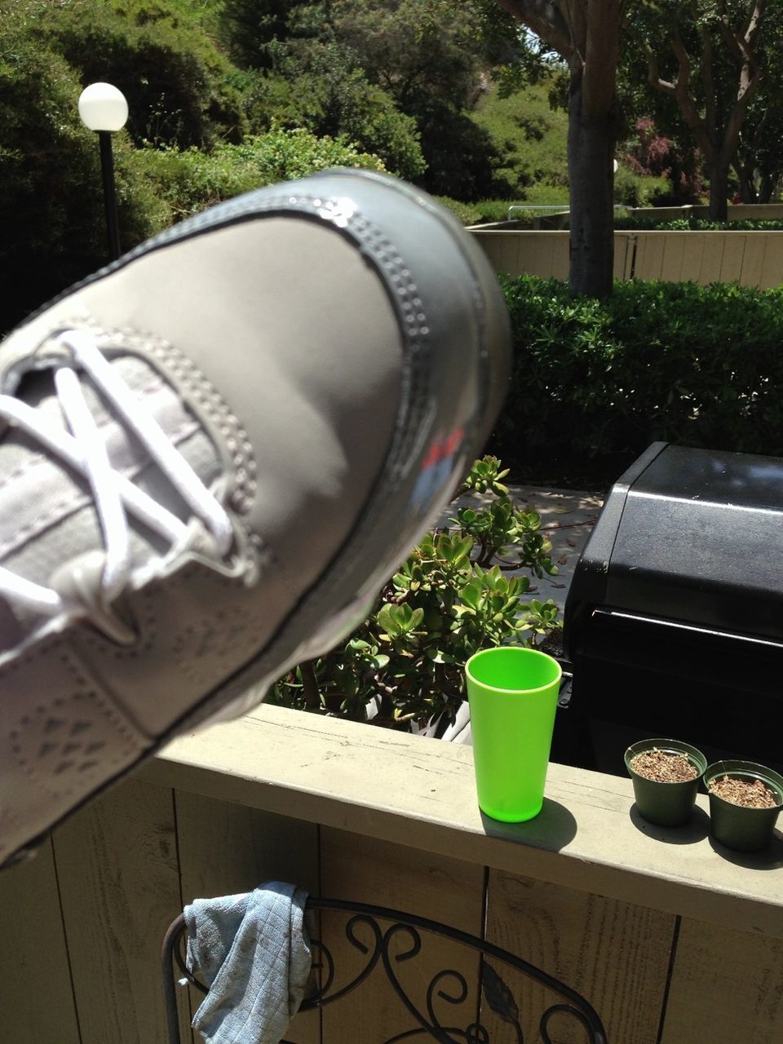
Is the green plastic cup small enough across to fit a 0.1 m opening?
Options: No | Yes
Yes
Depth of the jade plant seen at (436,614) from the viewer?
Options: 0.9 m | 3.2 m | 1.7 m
1.7 m
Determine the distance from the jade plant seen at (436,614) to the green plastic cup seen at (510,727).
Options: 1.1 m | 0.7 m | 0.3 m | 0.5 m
0.5 m
